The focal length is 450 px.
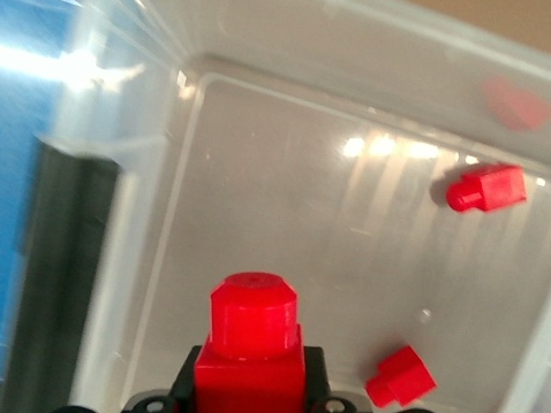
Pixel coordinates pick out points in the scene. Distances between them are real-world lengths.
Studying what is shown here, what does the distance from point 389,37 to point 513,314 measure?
0.327 metres

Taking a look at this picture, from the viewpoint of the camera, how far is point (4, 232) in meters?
0.359

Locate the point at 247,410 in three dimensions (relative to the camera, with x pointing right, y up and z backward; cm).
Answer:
(-0.8, -5.8, -12.6)

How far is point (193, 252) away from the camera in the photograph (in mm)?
376

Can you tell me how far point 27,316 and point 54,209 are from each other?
0.172 ft

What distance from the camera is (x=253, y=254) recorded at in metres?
0.382

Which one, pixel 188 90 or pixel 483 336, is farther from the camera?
pixel 483 336

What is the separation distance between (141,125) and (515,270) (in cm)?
35.2

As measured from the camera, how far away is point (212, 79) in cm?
35.2

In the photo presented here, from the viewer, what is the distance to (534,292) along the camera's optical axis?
0.417m

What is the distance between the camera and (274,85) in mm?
356

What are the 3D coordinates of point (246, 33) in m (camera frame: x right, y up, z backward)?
(-0.018, 0.104, -0.274)

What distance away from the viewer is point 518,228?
1.319 feet

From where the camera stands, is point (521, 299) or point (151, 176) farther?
point (521, 299)

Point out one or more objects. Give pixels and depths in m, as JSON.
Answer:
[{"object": "box floor", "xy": [291, 205], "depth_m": 0.377}, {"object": "red block", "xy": [249, 384], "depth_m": 0.125}]

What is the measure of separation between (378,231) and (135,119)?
224 mm

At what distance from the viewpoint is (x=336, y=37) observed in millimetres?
236

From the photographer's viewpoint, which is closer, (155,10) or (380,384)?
(155,10)
